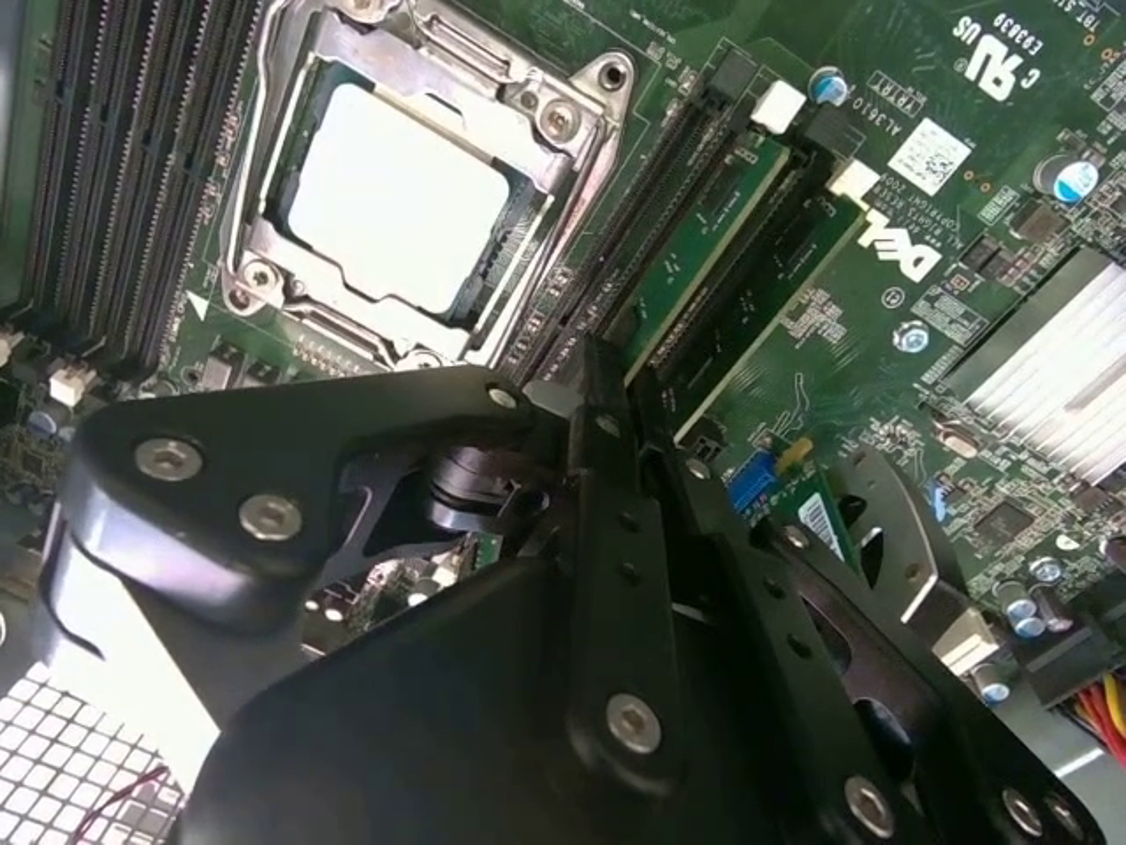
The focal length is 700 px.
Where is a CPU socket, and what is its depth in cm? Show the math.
Pixel: (424, 166)
Edges: (245, 141), (581, 226)
Apparent span = sqrt((581 - 245)^2 + (226 - 141)^2) = 347 px
True span: about 8.0 cm
Distance from the camera = focal length * true span / apparent span = 700 * 8.0 / 347 = 16.1 cm
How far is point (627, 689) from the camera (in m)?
0.068
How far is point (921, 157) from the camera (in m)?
0.148
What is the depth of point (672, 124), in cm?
14.9
